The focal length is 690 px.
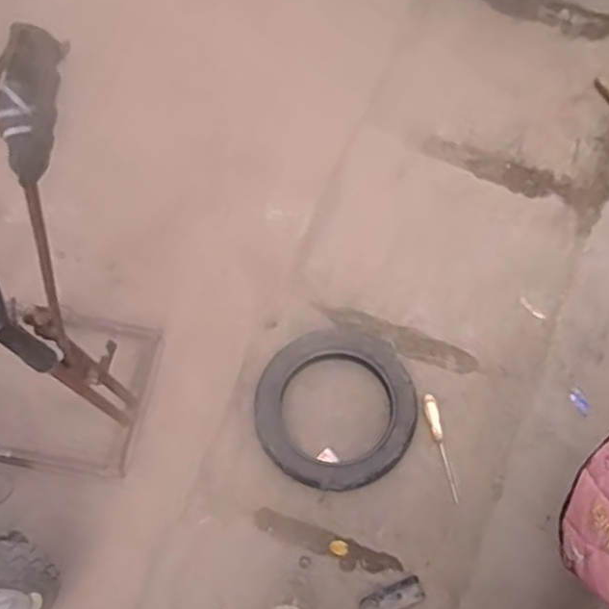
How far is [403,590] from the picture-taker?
1.419m

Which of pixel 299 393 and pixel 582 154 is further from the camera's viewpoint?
pixel 582 154

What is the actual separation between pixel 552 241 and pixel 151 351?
1.030m

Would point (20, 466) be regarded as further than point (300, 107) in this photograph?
No

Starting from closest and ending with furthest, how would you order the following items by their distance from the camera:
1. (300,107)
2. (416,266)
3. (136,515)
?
(136,515), (416,266), (300,107)

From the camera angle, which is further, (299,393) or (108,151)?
(108,151)

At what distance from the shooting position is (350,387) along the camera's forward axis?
5.129 ft

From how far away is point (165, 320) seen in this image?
1.708 m

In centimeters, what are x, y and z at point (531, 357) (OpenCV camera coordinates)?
(52.1, 12.7, 155.3)

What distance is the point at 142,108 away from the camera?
1.933 m

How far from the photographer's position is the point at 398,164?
1824 millimetres

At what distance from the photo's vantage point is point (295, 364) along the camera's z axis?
1586mm

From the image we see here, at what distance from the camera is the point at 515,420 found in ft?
5.001

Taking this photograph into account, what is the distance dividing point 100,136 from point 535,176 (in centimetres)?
112.6

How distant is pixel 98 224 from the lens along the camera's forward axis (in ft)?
5.965

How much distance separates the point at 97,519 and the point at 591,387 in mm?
1184

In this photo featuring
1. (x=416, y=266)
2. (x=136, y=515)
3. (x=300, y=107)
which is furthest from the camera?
(x=300, y=107)

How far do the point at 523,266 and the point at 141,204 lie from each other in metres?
0.985

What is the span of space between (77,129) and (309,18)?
0.713 m

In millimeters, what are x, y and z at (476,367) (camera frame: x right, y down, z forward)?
(403, 152, 1587)

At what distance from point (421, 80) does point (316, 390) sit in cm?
88.9

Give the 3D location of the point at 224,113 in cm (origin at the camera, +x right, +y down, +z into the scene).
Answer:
(-20.9, -49.5, 195.3)

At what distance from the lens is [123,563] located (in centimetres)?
147.1
